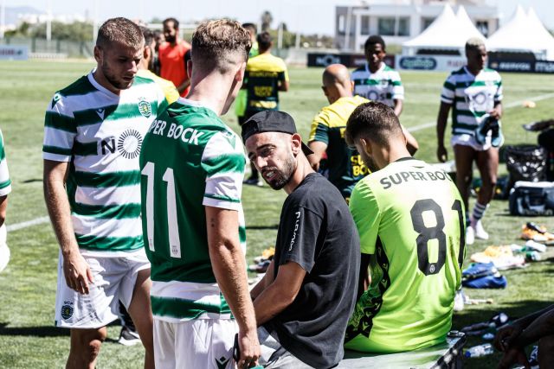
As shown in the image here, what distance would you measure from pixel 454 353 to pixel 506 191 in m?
9.35

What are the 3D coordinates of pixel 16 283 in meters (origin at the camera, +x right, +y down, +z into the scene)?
(-2.40, 0.91, 8.31)

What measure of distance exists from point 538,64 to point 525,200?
43932mm

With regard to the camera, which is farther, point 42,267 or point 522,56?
point 522,56

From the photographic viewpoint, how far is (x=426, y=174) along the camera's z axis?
4484 millimetres

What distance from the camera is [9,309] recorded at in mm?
7465

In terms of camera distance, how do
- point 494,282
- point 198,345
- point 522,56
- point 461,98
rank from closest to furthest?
point 198,345 < point 494,282 < point 461,98 < point 522,56

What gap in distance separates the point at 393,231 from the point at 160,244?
1.20m

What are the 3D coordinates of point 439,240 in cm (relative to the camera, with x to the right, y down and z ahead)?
(78, 27, 434)

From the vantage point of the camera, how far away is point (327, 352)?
384 centimetres

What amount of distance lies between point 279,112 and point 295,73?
4804 centimetres

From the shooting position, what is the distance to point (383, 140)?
464 centimetres

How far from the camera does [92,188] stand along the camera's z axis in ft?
16.1

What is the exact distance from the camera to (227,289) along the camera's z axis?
11.1 ft

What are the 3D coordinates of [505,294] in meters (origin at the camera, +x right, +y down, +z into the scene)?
(2.01, 0.97, 7.96)

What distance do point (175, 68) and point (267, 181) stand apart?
336 inches

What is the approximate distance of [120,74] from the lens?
15.9 feet

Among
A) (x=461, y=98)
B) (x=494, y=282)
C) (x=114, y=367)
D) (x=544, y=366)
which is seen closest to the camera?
(x=544, y=366)

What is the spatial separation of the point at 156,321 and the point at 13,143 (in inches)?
603

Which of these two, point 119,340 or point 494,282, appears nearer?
point 119,340

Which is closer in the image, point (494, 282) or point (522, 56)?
point (494, 282)

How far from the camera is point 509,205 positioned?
12.2 meters

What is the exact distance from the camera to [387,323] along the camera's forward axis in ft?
14.3
